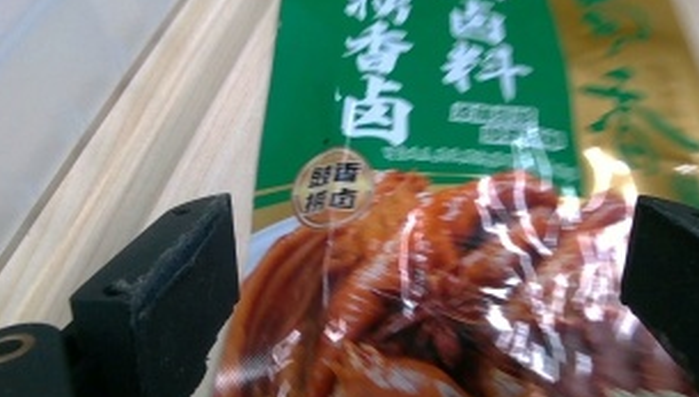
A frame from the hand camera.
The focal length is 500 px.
Work out how far the spot at column 594, row 324 is from the camera's viewpoint. 13.0 centimetres
how far is the spot at column 594, row 324 from the spot at column 441, row 19 in real life 11.7 centimetres
Tell me if the spot at column 686, row 336 is beyond 3 centimetres from the camera. Write 1 for yes and 0 for no. 1
Quick one: the spot at column 441, row 19 or the spot at column 65, row 136, which is farther out from the camera? the spot at column 441, row 19
How far away does the spot at column 434, row 14 sit from the point where this was shot? 18.2 centimetres
the spot at column 677, row 67 further from lens than the spot at column 656, row 377
Write 1 for yes and 0 for no. 1
The spot at column 656, row 377 from the spot at column 65, row 136, distance? 17.7 centimetres
